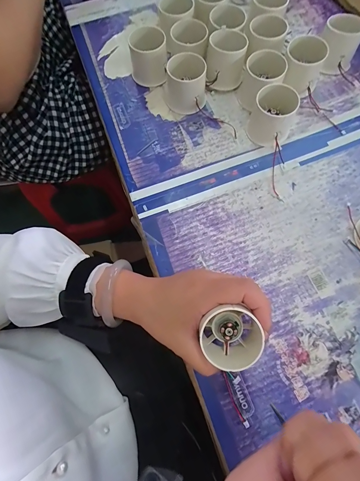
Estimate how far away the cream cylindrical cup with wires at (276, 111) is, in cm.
33.3
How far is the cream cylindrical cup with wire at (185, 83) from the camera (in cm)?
35.0
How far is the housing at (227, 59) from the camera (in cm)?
36.1
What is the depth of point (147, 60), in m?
0.34
